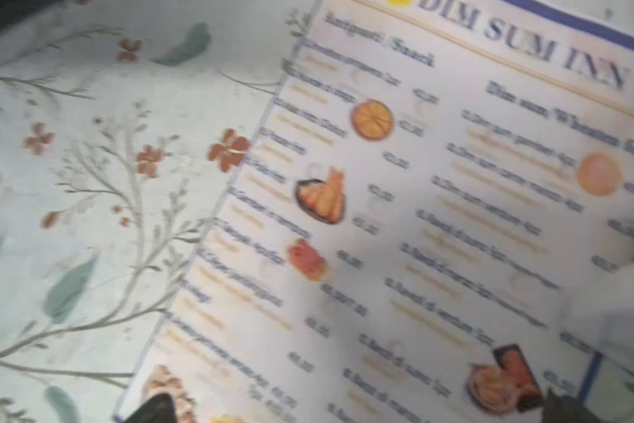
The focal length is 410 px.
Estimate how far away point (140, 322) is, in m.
0.157
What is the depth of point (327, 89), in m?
0.161
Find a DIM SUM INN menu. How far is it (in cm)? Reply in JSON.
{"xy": [452, 175], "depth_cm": 14.6}
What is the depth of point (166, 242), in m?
0.161
